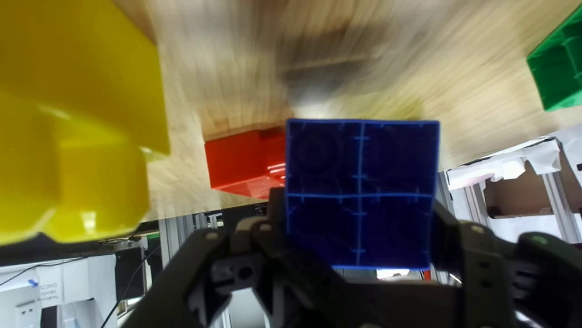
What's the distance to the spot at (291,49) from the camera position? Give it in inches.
4.8
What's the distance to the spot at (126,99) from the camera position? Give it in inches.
3.4
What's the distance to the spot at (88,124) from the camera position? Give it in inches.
2.8
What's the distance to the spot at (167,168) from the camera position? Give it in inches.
10.7
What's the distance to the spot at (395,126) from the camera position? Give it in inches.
5.2
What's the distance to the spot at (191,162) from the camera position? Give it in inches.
10.3
